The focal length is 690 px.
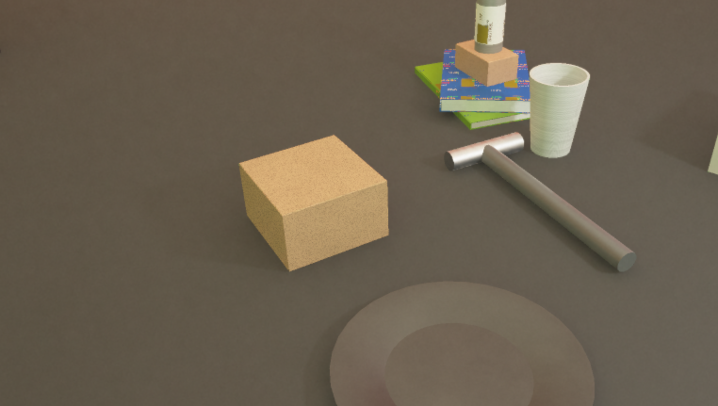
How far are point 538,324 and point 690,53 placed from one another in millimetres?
786

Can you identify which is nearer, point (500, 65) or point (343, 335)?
point (343, 335)

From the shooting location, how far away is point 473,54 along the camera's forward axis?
3.529 ft

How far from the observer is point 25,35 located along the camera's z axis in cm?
146.2

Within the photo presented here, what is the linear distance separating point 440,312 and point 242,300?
20.8 centimetres

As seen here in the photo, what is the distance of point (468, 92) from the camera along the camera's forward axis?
105.3 centimetres

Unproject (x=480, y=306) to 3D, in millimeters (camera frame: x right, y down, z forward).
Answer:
(121, 103, 693)

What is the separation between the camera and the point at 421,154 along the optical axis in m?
0.969

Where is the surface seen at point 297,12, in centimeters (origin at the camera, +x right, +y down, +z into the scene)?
(-13.4, -41.3, 150.3)

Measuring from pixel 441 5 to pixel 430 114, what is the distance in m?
0.522

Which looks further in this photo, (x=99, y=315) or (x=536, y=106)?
(x=536, y=106)

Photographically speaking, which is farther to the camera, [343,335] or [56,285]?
[56,285]

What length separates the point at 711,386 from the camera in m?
0.612

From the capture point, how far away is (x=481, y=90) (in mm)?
1057

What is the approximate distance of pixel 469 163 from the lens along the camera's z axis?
0.925m

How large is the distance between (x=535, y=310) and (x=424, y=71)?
0.603 m

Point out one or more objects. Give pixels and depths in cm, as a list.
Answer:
- box (315, 201): 74.4 cm
- book (481, 95): 104.3 cm
- plate (460, 363): 64.0 cm
- cup (555, 106): 89.7 cm

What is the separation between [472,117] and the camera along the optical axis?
1031mm
